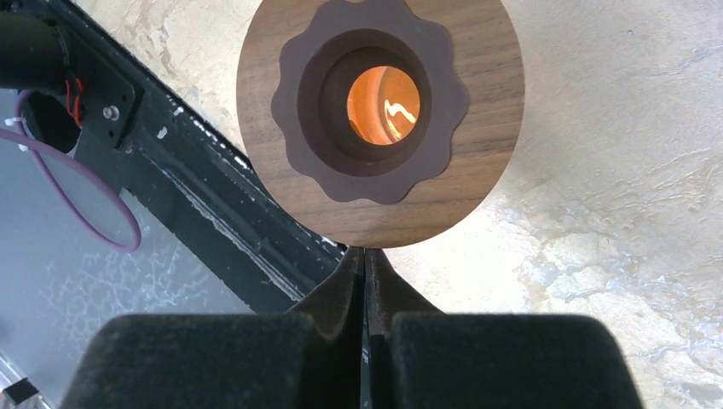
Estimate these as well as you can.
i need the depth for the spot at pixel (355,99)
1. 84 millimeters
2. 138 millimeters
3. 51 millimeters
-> 2
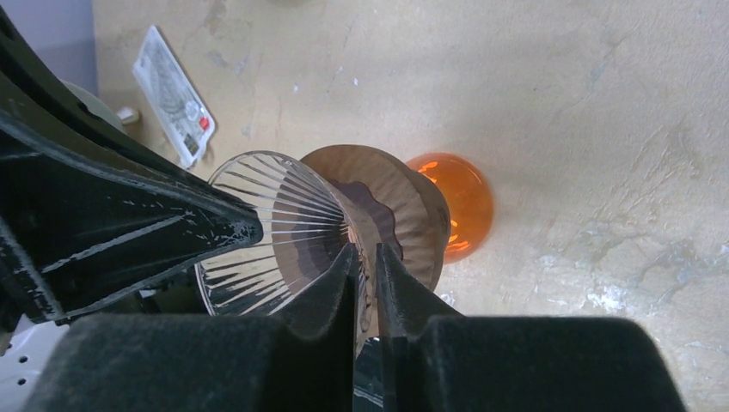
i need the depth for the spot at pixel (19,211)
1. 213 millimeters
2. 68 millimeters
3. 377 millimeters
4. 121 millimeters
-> 4
